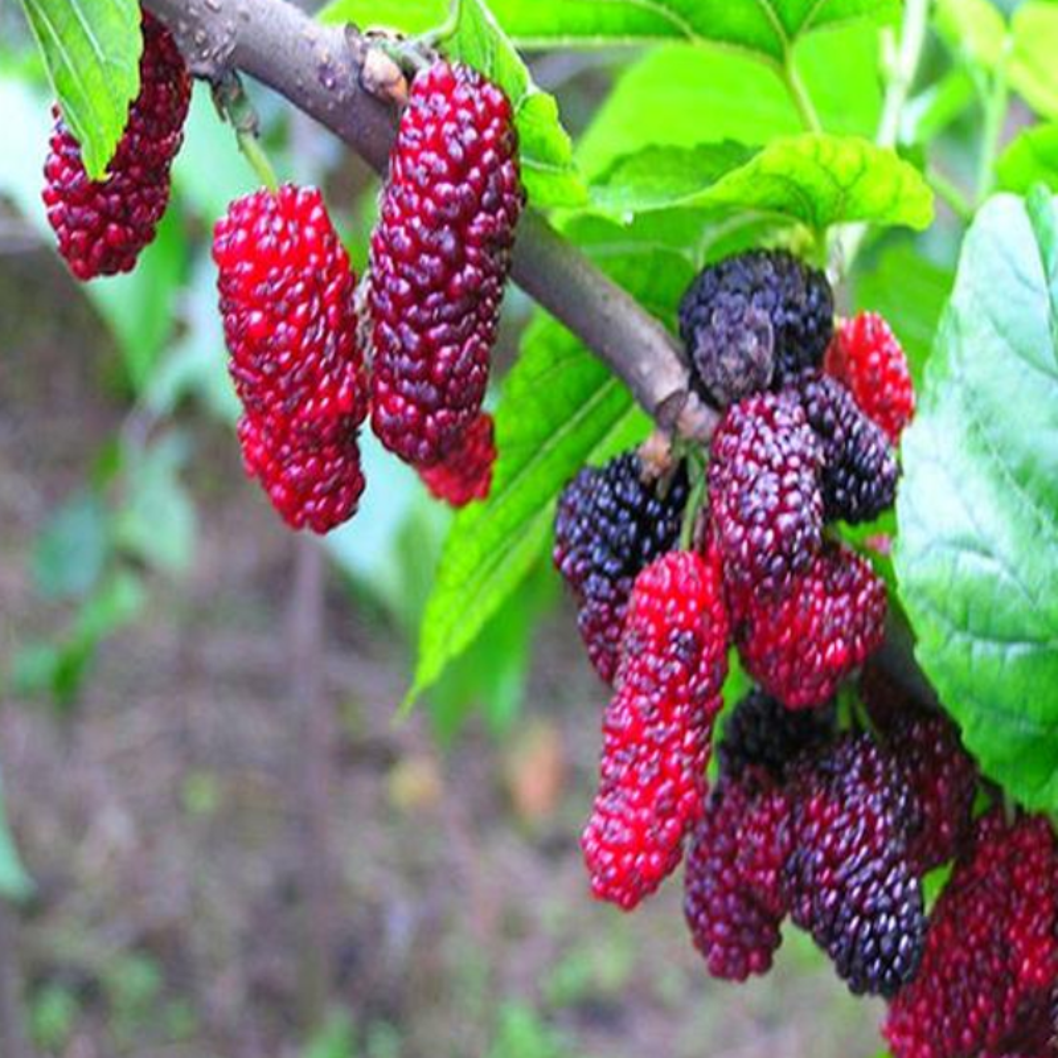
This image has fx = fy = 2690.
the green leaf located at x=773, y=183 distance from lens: 25.3 cm.
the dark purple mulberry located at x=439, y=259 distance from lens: 23.0 cm.
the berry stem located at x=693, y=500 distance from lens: 25.3 cm.
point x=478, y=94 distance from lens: 23.1 cm.
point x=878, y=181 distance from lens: 25.3 cm.
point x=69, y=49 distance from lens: 23.4 cm.
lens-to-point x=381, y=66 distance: 23.2 cm.
